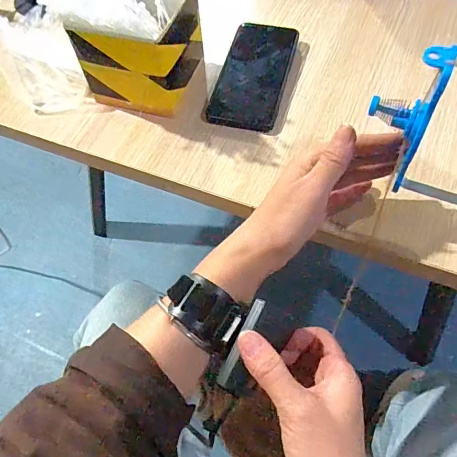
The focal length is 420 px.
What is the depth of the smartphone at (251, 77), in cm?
49.3
